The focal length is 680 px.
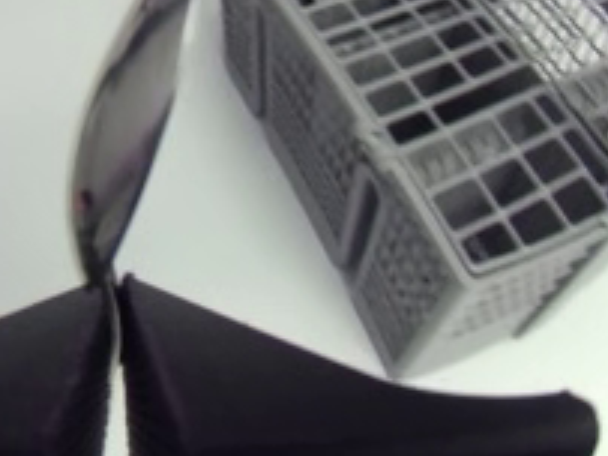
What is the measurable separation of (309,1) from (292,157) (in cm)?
9.1

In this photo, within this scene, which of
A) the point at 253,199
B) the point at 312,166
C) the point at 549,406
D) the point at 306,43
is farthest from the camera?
the point at 253,199

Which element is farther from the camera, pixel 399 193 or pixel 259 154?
pixel 259 154

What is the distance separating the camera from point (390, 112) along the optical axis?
0.799ft

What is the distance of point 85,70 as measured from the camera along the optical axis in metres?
0.388

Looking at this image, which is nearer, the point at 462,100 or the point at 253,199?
the point at 462,100

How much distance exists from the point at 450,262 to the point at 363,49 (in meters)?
0.095

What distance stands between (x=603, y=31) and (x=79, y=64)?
29.7 centimetres

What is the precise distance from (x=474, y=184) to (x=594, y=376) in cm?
15.8

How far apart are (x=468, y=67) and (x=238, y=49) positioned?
5.58 inches

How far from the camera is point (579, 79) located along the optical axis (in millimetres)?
242

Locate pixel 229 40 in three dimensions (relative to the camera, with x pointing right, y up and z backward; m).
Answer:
(-0.039, 0.100, -0.356)

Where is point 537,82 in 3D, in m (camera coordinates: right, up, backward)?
(0.089, 0.050, -0.241)

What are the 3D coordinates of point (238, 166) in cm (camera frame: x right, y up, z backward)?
(-3.5, 3.3, -36.0)

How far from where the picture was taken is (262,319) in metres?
0.321

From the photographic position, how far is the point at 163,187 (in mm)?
351

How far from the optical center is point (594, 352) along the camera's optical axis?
320mm

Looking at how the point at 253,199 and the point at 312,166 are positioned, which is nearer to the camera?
the point at 312,166

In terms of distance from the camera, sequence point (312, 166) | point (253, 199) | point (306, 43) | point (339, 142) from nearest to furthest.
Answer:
point (306, 43)
point (339, 142)
point (312, 166)
point (253, 199)

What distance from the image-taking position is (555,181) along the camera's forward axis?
0.228 metres

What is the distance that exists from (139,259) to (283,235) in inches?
2.85

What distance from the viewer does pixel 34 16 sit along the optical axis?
1.339ft

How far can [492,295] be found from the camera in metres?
0.231
